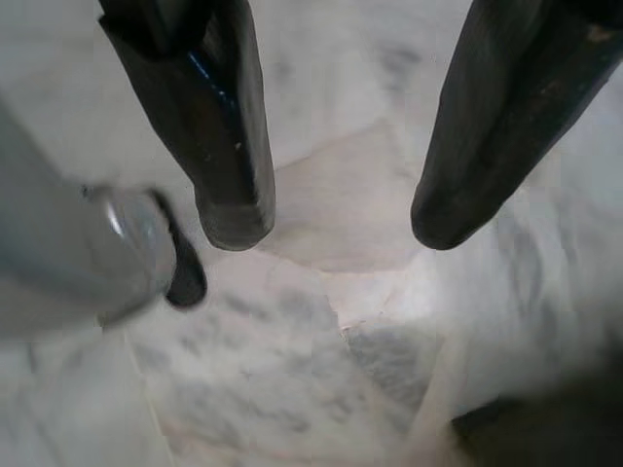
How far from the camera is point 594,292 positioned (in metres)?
0.77

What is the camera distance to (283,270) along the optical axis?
620 mm

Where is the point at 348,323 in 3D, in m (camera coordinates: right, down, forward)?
(0.058, 0.143, 0.638)

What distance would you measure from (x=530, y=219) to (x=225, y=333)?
0.60 metres

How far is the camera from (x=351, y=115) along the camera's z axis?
2.156 ft

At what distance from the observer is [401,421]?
0.65 meters

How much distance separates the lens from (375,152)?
0.66 meters

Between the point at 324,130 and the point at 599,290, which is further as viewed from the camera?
the point at 599,290

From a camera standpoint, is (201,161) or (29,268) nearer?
(201,161)

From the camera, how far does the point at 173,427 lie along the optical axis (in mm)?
574

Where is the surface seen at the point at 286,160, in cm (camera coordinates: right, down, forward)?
(-4.5, -12.6, 63.0)

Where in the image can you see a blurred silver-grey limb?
(73, 253)

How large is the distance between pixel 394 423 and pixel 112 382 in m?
0.45

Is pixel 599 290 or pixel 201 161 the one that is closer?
pixel 201 161

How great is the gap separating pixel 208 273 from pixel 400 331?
33.3 centimetres

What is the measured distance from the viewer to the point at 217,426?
58.7 cm

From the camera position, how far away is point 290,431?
23.94 inches

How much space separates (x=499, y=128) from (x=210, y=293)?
577mm
